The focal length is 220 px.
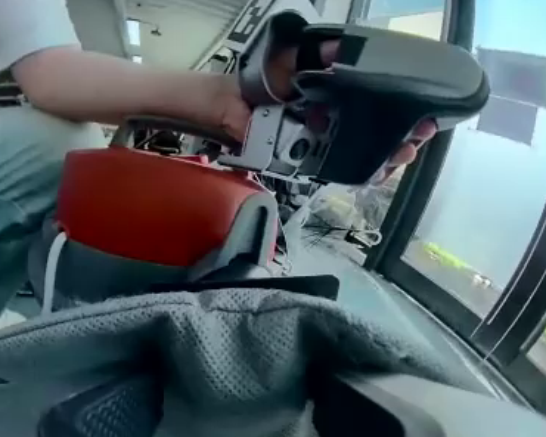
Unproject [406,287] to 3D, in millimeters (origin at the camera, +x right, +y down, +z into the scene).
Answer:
(787, 376, 1200)

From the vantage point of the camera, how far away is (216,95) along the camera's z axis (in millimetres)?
187

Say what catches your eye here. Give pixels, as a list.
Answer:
- bag (205, 337)

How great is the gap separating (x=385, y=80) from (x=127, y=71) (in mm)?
244

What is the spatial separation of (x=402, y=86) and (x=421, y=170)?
1380 millimetres

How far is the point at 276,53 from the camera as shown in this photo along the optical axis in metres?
0.142

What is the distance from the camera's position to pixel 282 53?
0.466 ft

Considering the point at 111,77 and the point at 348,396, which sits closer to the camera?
the point at 348,396

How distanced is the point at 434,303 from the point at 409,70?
1343 mm

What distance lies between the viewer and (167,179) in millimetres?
127

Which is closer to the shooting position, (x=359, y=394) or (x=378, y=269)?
(x=359, y=394)

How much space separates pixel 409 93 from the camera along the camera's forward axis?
110 millimetres

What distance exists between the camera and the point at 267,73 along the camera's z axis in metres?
0.145

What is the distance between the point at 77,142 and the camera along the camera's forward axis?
205 mm

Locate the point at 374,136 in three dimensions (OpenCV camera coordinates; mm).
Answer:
(66, -53, 140)

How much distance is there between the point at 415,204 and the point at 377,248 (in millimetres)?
346

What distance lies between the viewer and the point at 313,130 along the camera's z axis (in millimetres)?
163

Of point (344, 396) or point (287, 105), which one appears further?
point (287, 105)
